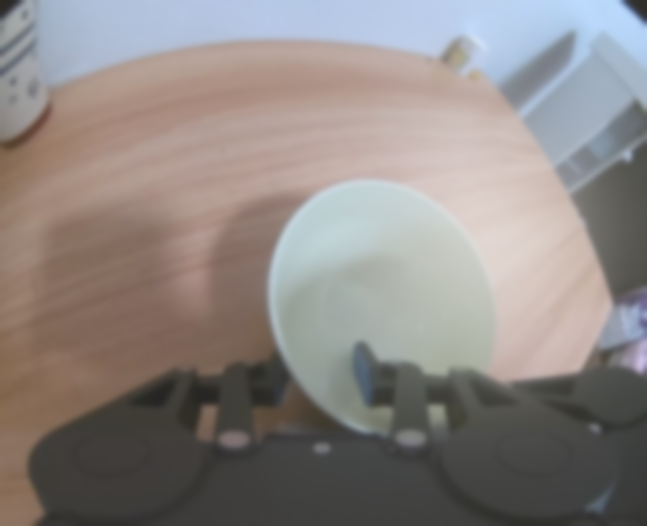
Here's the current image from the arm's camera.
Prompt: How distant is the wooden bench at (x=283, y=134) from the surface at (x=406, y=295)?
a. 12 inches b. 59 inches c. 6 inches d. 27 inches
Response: c

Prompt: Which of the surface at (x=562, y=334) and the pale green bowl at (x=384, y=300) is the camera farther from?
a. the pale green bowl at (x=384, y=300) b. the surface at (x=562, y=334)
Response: b

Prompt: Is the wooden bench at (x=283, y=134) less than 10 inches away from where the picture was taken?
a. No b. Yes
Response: b

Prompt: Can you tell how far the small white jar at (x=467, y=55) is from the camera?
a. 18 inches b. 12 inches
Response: b

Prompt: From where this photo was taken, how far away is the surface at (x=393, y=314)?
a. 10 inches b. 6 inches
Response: b

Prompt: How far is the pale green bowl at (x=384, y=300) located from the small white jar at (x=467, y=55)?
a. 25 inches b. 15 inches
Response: b

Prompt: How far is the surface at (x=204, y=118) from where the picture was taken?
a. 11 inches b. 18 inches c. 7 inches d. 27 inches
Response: c

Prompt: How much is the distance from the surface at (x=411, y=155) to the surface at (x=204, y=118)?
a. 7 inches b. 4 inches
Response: a

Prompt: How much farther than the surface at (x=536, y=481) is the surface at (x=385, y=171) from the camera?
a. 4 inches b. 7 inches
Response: b

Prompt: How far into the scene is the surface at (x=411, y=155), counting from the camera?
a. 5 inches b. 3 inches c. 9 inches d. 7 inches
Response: c

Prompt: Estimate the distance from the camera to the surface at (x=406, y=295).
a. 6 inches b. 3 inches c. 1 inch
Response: a

